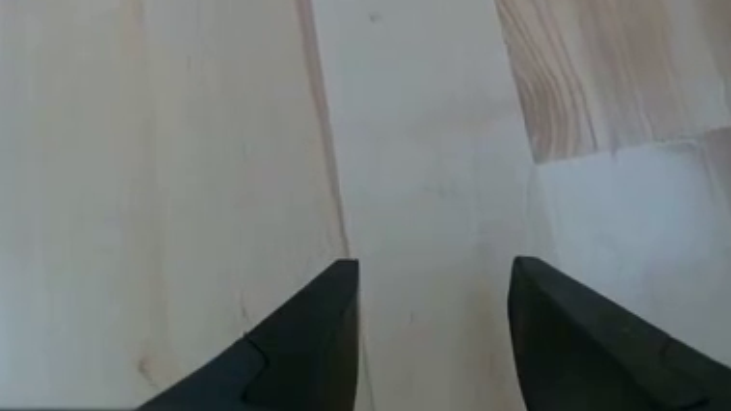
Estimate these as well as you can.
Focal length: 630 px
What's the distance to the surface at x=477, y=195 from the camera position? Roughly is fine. about 14 cm
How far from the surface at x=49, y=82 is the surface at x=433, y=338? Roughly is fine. about 12 cm
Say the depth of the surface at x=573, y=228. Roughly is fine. about 13 cm
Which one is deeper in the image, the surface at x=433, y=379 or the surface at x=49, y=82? the surface at x=49, y=82
